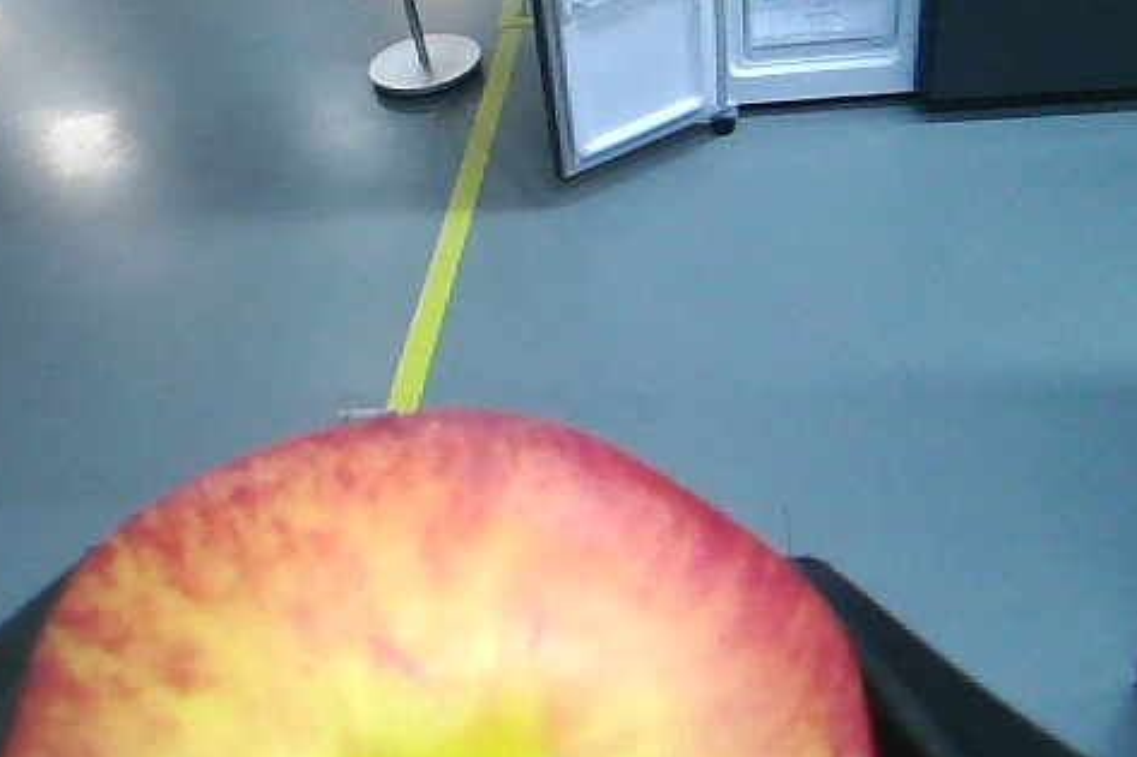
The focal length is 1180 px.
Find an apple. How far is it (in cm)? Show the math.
Position in the image: (433, 681)
Edges: (27, 683), (859, 683)
Size in the image = 859 − 27 = 832 px
Physical size ≈ 6.2 cm
Distance from the camera = focal length × physical size ÷ size in the image = 1180 × 6.2 ÷ 832 = 8.8 cm
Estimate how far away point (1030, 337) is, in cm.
177.1
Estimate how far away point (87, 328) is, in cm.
224.4
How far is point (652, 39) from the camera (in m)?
2.178
